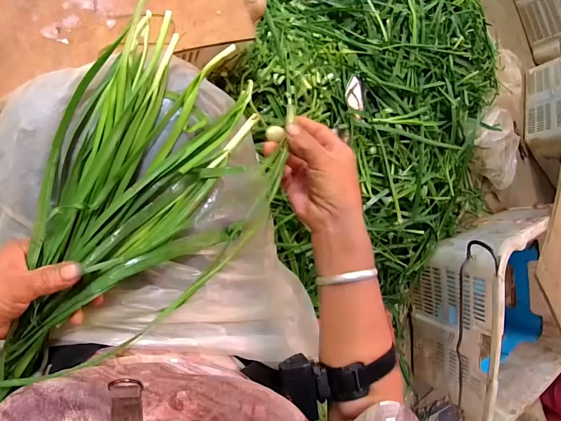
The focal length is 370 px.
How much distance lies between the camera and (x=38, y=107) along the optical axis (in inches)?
10.82

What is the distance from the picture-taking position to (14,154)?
0.266 metres

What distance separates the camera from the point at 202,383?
0.228 meters

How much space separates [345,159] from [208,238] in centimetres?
15.1

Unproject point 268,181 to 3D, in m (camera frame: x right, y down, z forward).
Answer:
(-0.011, -0.028, 0.357)

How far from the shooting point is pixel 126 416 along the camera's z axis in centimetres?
18.3

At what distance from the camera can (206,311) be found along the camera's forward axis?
12.94 inches

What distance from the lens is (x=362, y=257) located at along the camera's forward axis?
340 millimetres

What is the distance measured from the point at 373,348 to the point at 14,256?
0.333 m

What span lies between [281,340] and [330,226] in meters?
0.141

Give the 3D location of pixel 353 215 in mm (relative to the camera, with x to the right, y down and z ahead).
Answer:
(68, 3, 339)

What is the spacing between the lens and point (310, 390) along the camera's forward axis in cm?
33.9

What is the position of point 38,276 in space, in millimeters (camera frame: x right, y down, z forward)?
(-180, 48, 231)

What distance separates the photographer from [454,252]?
83.0 centimetres

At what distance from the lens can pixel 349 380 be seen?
32.0 centimetres
